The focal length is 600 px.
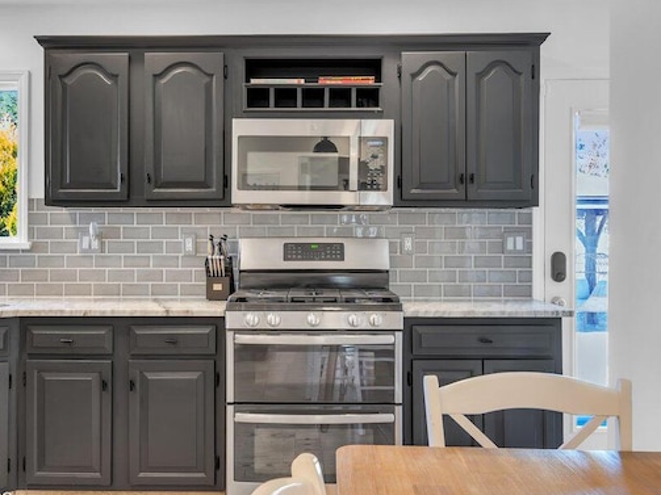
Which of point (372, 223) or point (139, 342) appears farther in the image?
point (372, 223)

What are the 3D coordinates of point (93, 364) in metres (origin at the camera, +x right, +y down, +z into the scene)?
(-1.08, 0.54, 2.73)

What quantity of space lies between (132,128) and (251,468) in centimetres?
174

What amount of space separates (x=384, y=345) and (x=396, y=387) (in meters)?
0.20

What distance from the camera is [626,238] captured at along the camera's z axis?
6.75 ft

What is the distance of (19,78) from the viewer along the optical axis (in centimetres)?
325

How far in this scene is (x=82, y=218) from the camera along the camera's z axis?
329 centimetres

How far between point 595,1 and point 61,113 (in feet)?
9.42

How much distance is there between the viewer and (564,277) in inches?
131

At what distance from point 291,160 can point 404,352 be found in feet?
3.50

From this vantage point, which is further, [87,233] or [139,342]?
[87,233]

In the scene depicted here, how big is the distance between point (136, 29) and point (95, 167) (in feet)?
2.85

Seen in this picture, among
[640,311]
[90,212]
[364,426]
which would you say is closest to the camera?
[640,311]

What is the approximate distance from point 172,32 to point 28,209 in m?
1.26

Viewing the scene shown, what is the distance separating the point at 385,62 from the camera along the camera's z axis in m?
3.04

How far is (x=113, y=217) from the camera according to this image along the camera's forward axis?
3.30 m

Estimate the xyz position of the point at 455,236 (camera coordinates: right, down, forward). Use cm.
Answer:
(68, -6, 336)

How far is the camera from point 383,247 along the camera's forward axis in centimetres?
325

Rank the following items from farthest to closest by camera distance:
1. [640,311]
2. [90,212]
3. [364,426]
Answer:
1. [90,212]
2. [364,426]
3. [640,311]

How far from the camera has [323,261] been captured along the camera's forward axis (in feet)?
10.5

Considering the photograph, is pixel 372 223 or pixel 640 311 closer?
pixel 640 311

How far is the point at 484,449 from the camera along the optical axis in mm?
1171

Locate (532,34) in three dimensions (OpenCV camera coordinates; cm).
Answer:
(99, -104, 299)
